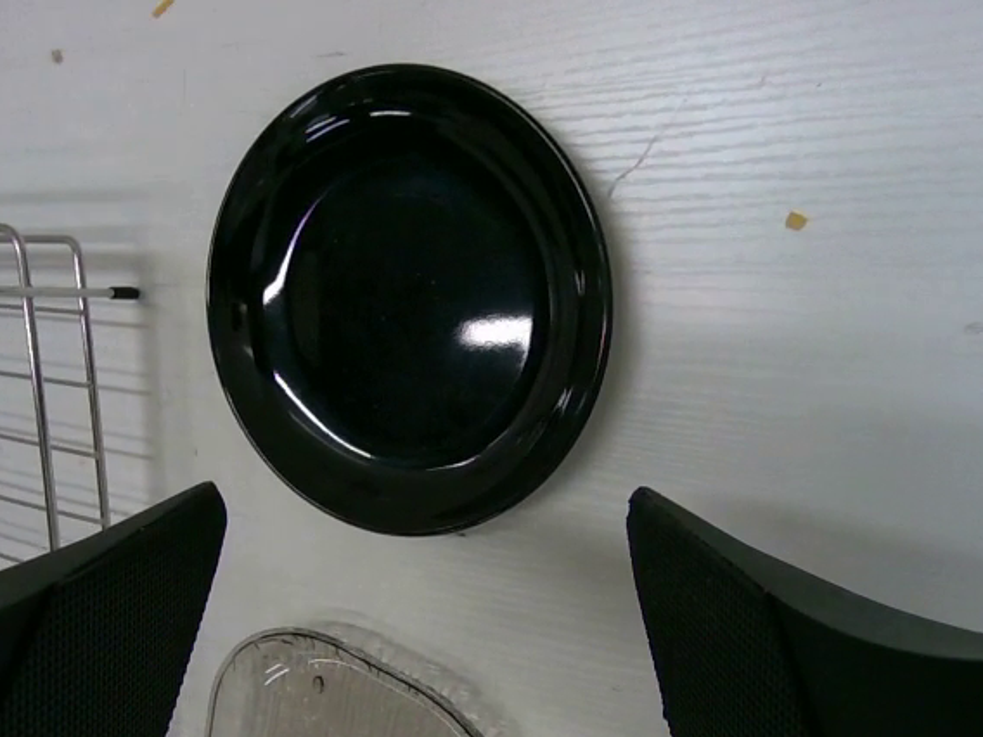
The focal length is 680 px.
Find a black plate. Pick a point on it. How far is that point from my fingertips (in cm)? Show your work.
Where the fingertips would meet: pixel (425, 501), depth ≈ 14.9 cm
Black plate: pixel (409, 277), depth ≈ 22.9 cm
Forward = object depth - fingertip depth = 22.9 - 14.9 = 8.0 cm
Right of the fingertips ≈ -0.9 cm
Down from the fingertips ≈ -6.7 cm
Total distance = sqrt(forward^2 + right^2 + down^2) = sqrt(8.0^2 + (-0.9)^2 + (-6.7)^2) = 10.5 cm
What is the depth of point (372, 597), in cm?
26.6
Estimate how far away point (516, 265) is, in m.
0.211
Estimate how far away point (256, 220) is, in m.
0.236
